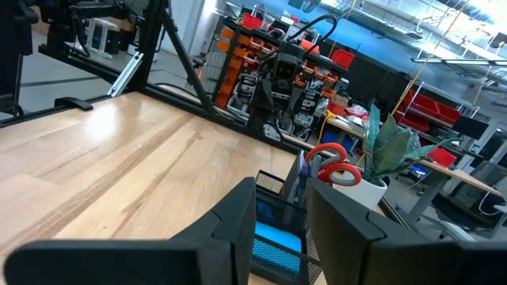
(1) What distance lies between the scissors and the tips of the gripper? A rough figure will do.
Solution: 0.26 m
